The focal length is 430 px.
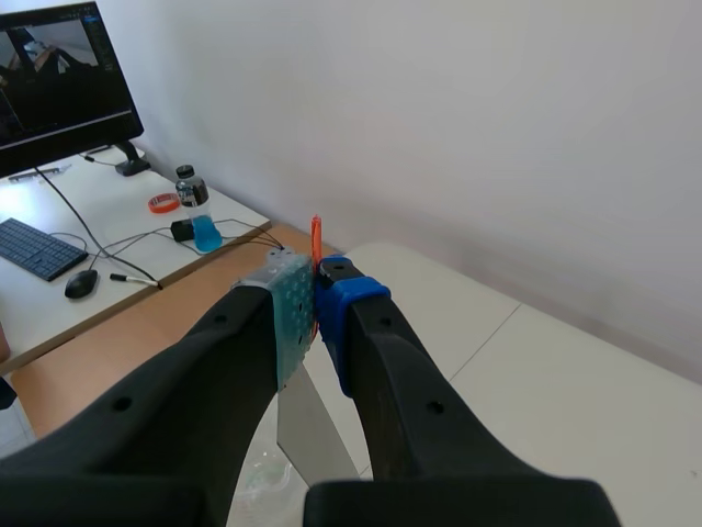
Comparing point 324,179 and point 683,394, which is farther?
point 324,179

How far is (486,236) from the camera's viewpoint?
0.742m

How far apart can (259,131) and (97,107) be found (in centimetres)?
56.1

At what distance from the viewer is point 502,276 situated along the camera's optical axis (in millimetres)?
764

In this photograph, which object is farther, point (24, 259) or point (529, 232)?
point (24, 259)

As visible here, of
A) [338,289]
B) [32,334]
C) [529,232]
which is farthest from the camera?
[32,334]

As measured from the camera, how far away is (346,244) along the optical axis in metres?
1.054

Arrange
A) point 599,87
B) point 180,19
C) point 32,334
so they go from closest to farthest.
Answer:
point 599,87 → point 32,334 → point 180,19

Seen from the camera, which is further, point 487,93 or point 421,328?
point 487,93

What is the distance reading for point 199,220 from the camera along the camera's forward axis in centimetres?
109.6

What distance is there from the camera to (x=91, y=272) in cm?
105.2

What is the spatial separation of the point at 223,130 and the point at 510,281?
871 millimetres

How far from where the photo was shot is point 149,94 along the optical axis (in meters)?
1.402

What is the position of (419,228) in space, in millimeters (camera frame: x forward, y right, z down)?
(850, 121, -64)

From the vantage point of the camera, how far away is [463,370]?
0.506 metres

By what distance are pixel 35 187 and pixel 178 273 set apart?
879mm

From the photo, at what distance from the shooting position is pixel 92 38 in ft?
3.829

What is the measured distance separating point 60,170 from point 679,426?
6.314 ft

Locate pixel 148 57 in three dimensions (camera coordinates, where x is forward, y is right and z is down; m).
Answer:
(1.272, -0.628, -0.611)

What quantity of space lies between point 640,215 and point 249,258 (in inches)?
33.17

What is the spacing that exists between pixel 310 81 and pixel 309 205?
0.315m

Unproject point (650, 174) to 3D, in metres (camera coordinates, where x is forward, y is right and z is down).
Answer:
(0.518, 0.358, -0.107)

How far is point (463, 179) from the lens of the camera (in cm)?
71.7
